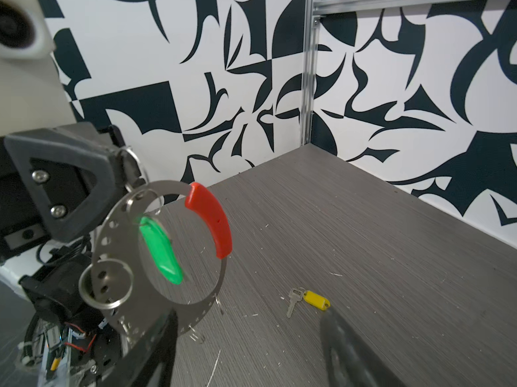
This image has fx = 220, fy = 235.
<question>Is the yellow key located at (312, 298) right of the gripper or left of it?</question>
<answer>Right.</answer>
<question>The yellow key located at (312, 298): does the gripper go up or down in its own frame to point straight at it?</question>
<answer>Down.</answer>
